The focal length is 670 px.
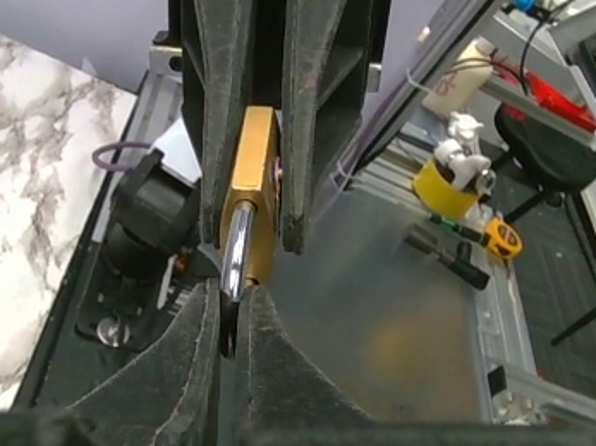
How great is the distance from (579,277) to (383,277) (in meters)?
2.122

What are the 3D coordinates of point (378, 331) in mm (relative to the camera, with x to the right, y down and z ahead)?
(94, 128, 798)

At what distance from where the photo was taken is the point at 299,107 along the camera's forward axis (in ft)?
0.543

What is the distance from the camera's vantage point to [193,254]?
0.734m

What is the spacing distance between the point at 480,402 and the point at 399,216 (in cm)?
27.5

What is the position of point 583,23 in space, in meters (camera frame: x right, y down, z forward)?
(0.266, -0.187, 0.639)

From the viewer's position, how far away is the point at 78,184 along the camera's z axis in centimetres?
70.7

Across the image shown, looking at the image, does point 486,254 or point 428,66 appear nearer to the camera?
point 428,66

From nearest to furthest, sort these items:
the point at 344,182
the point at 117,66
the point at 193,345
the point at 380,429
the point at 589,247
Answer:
the point at 380,429 < the point at 193,345 < the point at 117,66 < the point at 344,182 < the point at 589,247

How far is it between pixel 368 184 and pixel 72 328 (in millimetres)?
497

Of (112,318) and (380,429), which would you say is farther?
(112,318)

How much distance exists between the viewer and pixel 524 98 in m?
1.382

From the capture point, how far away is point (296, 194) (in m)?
0.161

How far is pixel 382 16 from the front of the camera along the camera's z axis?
21.8cm

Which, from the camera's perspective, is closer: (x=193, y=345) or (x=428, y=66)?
(x=193, y=345)

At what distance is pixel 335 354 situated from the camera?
0.743 meters

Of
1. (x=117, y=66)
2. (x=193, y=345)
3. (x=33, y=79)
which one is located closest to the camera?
(x=193, y=345)

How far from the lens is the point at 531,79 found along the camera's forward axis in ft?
4.643

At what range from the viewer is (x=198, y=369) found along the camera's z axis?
9.5 centimetres

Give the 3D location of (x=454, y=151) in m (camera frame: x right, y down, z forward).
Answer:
(0.226, -0.104, 0.991)

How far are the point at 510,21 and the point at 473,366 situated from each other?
0.420 metres

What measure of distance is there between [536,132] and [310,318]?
124.2 cm

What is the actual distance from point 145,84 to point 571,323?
2074 millimetres
